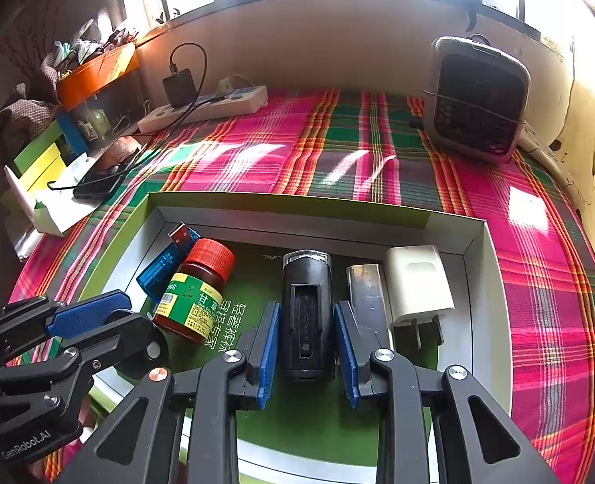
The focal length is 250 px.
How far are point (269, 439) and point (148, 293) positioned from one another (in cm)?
11.1

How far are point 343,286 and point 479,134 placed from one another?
0.222 metres

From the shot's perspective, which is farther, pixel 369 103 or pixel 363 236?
pixel 369 103

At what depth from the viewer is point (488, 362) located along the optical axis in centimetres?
8.4

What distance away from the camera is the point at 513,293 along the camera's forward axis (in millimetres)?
119

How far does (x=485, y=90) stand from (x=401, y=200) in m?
0.158

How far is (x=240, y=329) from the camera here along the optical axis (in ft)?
0.429

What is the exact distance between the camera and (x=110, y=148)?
0.976 ft

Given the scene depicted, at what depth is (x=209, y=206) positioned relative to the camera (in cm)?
16.6

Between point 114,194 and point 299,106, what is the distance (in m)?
0.288

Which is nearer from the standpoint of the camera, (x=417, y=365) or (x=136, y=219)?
(x=417, y=365)

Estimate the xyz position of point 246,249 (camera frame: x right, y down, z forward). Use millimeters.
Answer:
(-35, 5, 166)

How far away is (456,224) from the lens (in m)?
0.124

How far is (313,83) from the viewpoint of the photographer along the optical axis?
1.255 feet

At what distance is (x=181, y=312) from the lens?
108 millimetres

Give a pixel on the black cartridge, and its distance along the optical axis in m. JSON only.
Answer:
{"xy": [306, 314], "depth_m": 0.111}

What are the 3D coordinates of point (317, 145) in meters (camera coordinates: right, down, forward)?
(0.021, -0.103, 0.248)

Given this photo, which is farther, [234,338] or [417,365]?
[234,338]
